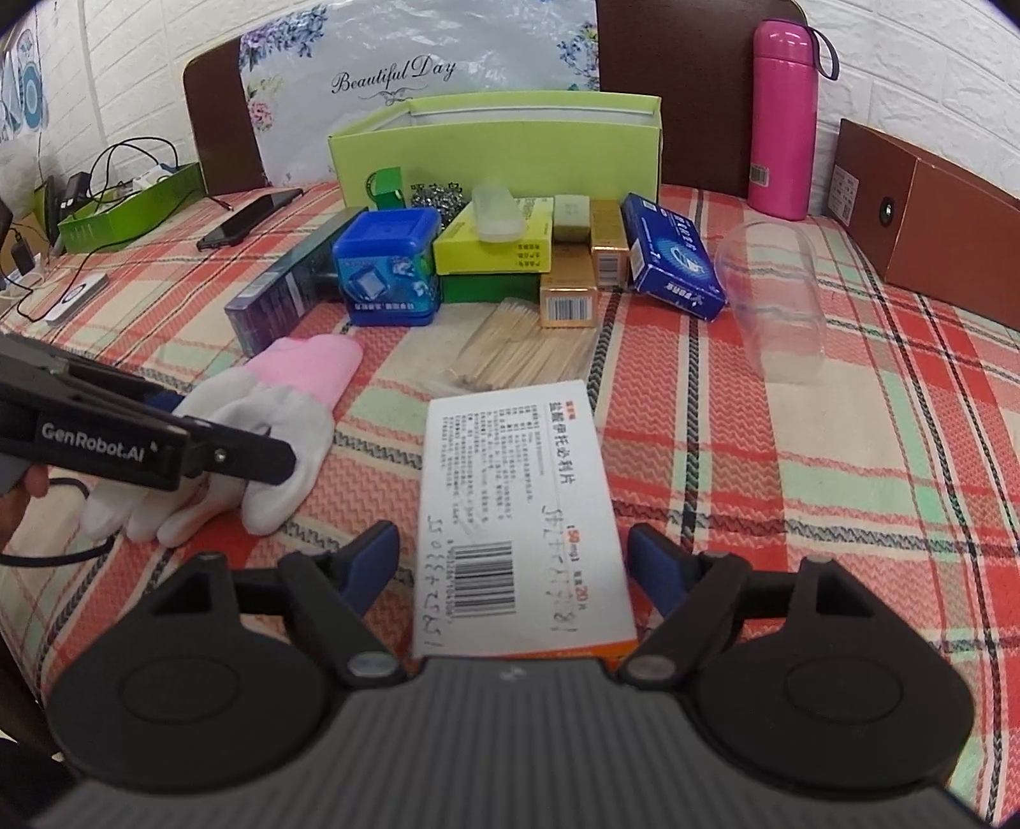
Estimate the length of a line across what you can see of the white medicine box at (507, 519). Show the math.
True size ≈ 6.7 cm
Endpoints: (417, 519), (615, 521)
Size in the image = √((615 - 417)² + (521 - 519)²) = 198 px
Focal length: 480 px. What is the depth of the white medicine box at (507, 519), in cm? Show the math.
Distance from the camera = focal length · true size / size in the image = 480 · 6.7 / 198 = 16.2 cm
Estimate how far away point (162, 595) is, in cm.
6.3
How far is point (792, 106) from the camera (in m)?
0.301
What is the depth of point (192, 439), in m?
0.134
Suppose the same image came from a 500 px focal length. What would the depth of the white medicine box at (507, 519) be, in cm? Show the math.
Distance from the camera = focal length · true size / size in the image = 500 · 6.7 / 198 = 16.9 cm
